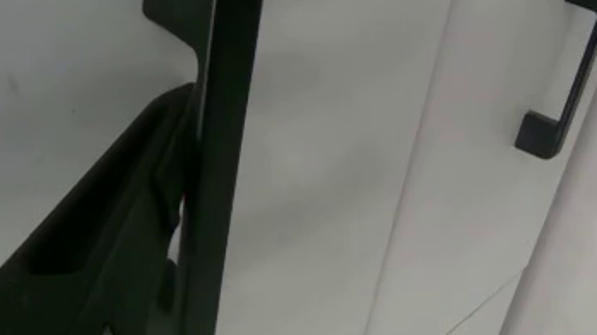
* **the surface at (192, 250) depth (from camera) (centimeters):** 12.2
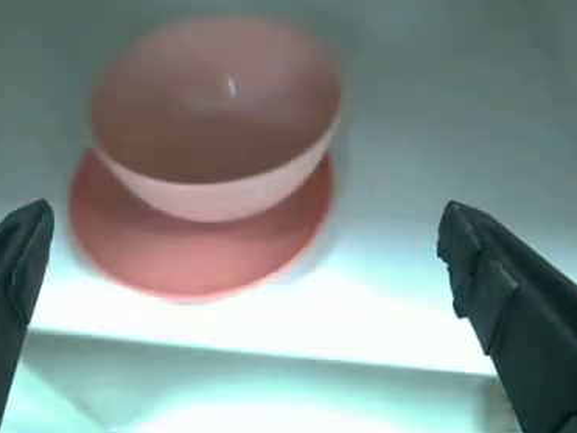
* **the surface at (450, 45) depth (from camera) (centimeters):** 37.8
